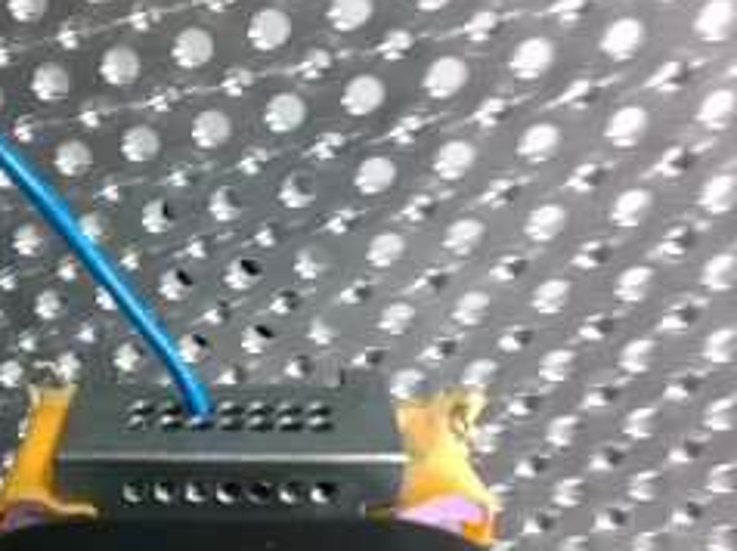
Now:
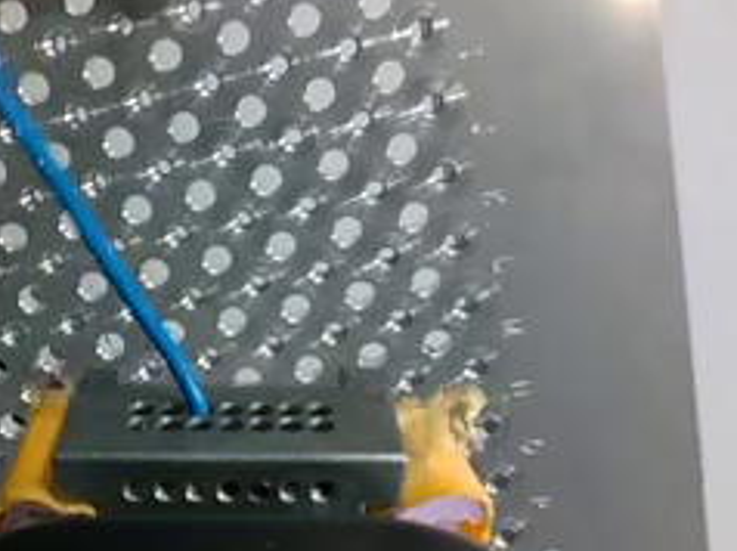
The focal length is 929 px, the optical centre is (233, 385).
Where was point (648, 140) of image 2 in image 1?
out of view
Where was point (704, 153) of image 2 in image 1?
out of view
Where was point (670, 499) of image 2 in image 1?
out of view
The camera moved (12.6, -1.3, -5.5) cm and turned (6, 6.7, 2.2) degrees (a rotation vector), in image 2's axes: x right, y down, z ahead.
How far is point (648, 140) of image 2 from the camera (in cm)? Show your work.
Same point in image 1: out of view, so can't triangulate
Depth ≈ 28.6 cm
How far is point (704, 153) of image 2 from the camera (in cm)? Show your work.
Same point in image 1: out of view, so can't triangulate
Depth ≈ 29.8 cm
